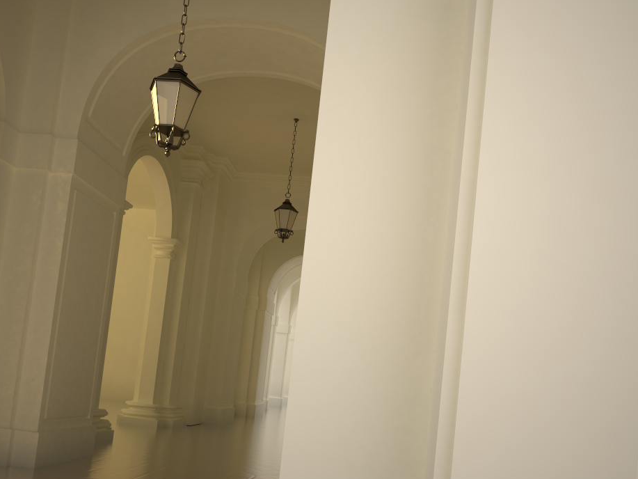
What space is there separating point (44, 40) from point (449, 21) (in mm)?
6808

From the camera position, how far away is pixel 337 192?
2.51m

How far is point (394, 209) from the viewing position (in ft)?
8.10

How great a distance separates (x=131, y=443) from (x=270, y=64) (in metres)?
6.39

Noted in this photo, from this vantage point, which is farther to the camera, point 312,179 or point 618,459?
point 312,179

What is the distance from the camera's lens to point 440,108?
2551 mm

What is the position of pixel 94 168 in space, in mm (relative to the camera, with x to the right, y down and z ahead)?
(-2921, -906, 8132)

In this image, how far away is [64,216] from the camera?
24.6ft

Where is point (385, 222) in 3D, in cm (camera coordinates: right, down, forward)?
(26, -6, 246)

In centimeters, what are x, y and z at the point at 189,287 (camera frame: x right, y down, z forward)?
(-312, 116, 1463)

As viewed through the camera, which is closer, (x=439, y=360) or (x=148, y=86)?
(x=439, y=360)

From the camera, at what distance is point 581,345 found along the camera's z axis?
6.22 ft

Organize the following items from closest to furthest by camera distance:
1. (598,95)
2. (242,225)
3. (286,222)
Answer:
1. (598,95)
2. (286,222)
3. (242,225)

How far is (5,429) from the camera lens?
6.80 meters

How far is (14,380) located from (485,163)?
6.70 meters

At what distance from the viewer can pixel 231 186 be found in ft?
54.1

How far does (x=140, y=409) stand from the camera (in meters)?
13.1

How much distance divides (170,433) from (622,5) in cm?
1164

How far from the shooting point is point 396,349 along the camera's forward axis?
92.0 inches

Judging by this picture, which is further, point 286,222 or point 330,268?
point 286,222

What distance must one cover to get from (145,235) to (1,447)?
48.7ft

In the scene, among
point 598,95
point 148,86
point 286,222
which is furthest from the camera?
point 286,222

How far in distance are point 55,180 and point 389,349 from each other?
645 cm
